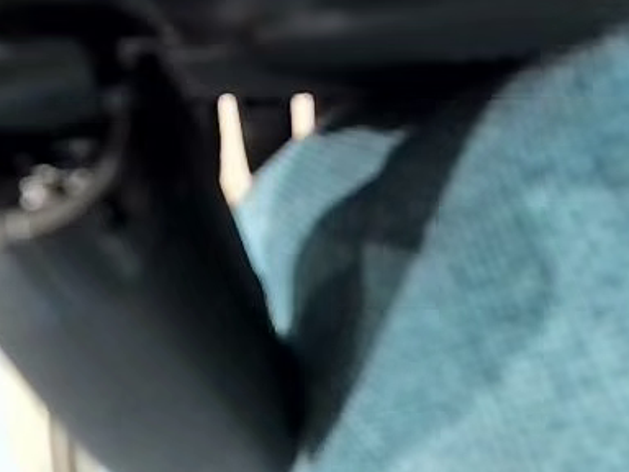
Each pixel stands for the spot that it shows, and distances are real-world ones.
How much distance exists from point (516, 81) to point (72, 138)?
0.064 m

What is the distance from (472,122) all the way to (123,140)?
52 millimetres

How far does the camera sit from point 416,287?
8.1cm

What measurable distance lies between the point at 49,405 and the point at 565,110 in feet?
0.282

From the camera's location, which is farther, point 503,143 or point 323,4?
point 503,143

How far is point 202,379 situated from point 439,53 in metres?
0.055

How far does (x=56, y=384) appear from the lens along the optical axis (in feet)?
0.233

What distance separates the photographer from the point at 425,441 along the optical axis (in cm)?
8.2

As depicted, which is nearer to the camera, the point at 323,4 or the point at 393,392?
the point at 323,4

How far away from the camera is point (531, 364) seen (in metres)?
0.075

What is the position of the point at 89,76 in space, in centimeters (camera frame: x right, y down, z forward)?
(-2.6, -1.8, 5.6)

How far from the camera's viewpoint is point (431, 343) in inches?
3.17

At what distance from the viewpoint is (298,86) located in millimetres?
65

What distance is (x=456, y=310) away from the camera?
0.079m

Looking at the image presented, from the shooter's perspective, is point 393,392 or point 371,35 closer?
point 371,35

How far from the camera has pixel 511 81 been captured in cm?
7.4

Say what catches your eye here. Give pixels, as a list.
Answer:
- cloth (592, 276)

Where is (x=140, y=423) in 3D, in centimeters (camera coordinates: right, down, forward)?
(-2.5, 2.7, 7.4)
